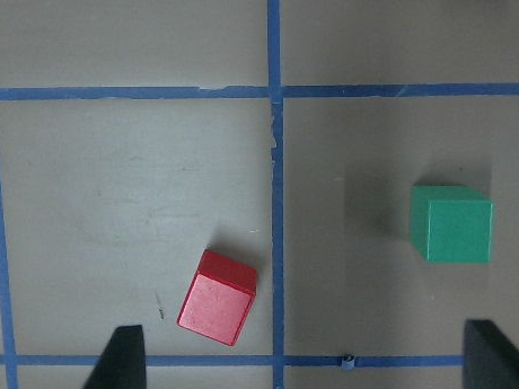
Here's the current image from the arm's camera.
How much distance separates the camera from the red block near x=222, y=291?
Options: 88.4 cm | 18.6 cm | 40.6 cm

40.6 cm

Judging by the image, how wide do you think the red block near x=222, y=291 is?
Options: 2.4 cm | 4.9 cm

4.9 cm

